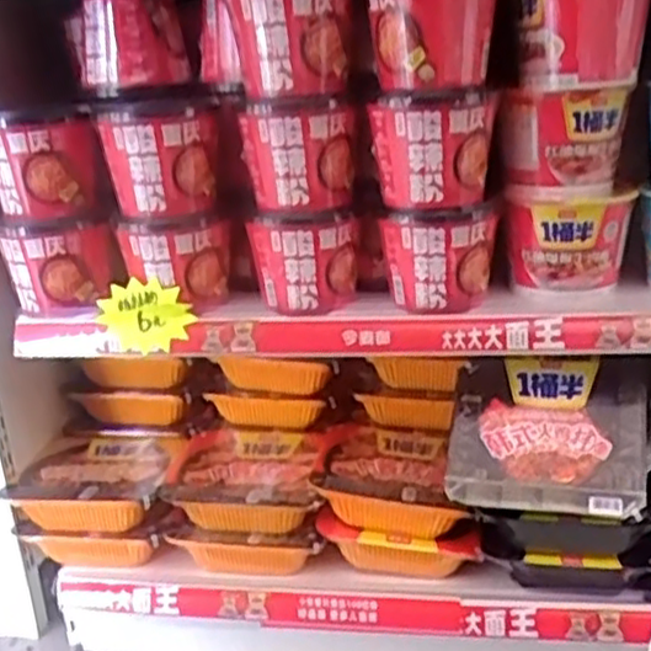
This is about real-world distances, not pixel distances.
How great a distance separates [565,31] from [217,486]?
60.5 cm

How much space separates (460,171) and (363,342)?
19.6cm

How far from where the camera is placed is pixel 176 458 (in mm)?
1039

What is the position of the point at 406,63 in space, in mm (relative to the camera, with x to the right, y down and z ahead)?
(73, -235, 768)

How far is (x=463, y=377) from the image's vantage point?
3.029ft

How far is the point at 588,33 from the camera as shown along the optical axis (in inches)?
29.67

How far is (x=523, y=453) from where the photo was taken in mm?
863

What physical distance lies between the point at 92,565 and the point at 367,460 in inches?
14.10

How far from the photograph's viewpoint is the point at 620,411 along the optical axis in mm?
860

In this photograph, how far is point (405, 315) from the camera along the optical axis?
86.1 centimetres

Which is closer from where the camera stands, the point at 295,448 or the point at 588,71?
the point at 588,71

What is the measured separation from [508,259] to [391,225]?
0.131m

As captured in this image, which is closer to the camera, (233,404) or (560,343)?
(560,343)

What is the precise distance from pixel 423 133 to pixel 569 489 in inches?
14.67

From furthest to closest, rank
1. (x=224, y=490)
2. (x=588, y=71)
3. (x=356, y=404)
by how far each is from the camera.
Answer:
(x=356, y=404)
(x=224, y=490)
(x=588, y=71)

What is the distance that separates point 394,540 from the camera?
0.936 m

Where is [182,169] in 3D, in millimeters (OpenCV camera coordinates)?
(-140, -153, 836)

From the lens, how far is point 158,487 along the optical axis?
3.205 ft

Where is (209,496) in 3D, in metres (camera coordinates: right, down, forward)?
(-0.133, 0.197, 0.965)

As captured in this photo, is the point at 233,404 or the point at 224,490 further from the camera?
the point at 233,404

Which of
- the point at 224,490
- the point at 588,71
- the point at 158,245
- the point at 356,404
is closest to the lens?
the point at 588,71

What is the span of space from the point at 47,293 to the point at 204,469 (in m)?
0.276

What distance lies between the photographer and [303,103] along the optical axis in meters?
0.799
